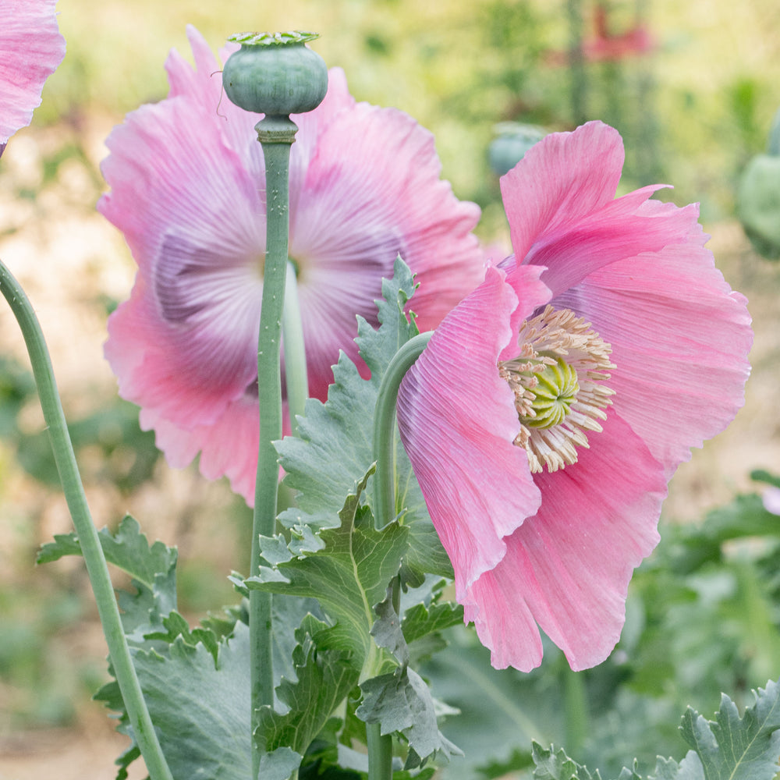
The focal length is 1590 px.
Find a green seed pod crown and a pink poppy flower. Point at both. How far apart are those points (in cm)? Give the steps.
Green seed pod crown: at (275, 73), depth ≈ 31.7 cm
Pink poppy flower: at (569, 399), depth ≈ 33.8 cm
Difference across the image ≈ 8.9 cm
Depth difference = 33.8 − 31.7 = 2.1 cm
Total distance = √(difference across the image² + depth difference²) = √(8.9² + 2.1²) = 9.1 cm
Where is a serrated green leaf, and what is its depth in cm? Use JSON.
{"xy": [352, 443], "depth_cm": 34.9}
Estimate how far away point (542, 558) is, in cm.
33.9
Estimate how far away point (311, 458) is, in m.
0.342
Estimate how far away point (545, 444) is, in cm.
34.5
